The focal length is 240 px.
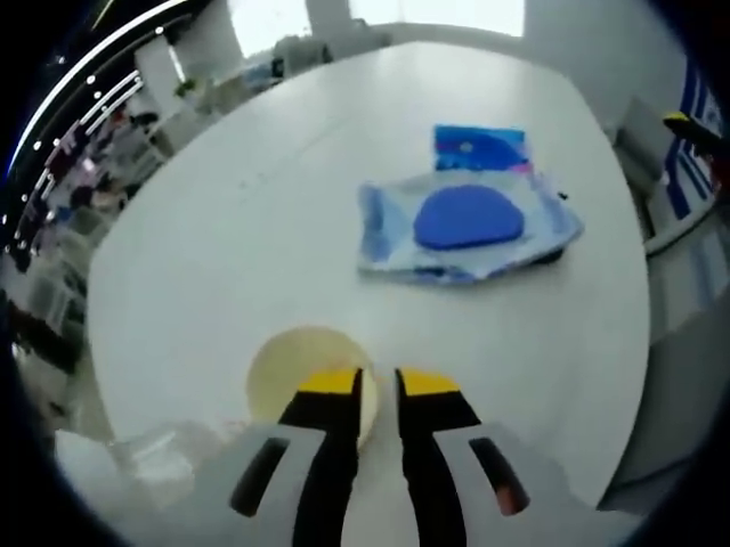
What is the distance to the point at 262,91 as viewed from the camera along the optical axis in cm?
188.2

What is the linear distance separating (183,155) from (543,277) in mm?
879

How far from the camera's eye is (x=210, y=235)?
0.920 ft

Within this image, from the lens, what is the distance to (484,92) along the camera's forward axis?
1.535ft

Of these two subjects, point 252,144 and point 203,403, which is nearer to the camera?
point 203,403

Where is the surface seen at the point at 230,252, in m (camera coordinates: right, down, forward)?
(-0.175, -0.019, 0.258)

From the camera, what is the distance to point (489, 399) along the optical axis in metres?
0.15

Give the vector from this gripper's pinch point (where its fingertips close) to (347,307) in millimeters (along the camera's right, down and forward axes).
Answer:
(-21, -17, 82)

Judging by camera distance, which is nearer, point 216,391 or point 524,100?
point 216,391

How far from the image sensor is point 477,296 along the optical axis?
0.20 m

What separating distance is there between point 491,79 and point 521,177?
0.67 meters

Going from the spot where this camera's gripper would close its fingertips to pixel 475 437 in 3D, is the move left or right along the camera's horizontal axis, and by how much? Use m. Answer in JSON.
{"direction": "right", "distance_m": 0.032}

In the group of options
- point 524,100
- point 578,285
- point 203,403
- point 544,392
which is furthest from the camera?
point 524,100

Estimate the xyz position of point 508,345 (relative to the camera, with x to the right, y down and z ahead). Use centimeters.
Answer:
(11.0, 6.4, 17.1)

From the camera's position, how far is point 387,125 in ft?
1.22

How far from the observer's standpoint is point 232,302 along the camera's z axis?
0.724 feet

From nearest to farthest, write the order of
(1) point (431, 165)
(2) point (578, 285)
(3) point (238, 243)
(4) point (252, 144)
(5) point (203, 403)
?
1. (5) point (203, 403)
2. (2) point (578, 285)
3. (3) point (238, 243)
4. (1) point (431, 165)
5. (4) point (252, 144)

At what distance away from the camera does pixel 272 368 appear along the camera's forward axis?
4.24 inches

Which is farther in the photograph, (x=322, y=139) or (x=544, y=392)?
(x=322, y=139)

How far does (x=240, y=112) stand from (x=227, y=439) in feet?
2.88

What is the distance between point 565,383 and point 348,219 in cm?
27.3

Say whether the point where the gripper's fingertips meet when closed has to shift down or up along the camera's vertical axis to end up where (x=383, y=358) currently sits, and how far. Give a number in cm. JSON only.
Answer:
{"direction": "down", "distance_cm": 2.0}

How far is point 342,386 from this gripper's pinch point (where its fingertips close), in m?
0.04

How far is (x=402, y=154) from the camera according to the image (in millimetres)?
318

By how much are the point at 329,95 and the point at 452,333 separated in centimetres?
63.9

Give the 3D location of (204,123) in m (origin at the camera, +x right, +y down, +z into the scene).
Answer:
(-1.832, -1.556, 1.779)

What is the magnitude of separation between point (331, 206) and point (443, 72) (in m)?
0.73
